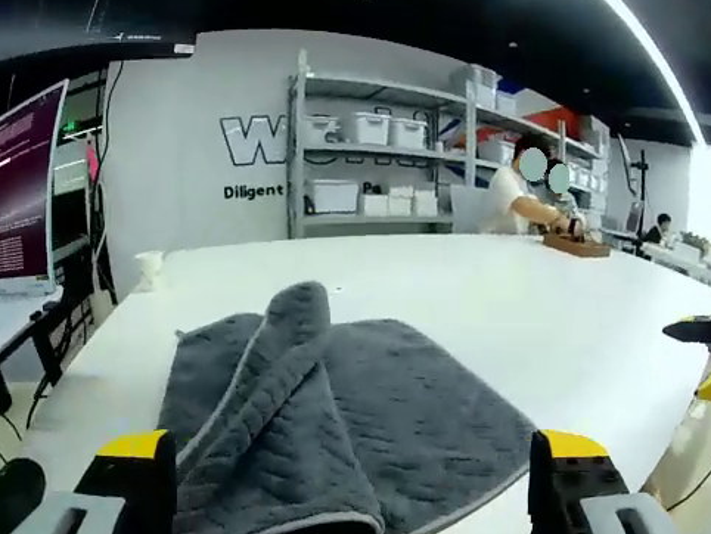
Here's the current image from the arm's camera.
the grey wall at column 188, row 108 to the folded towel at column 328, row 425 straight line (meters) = 2.86
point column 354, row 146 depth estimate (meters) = 2.19
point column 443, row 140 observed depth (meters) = 3.10
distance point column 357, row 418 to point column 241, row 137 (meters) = 2.73
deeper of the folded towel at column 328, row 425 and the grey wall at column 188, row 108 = grey wall
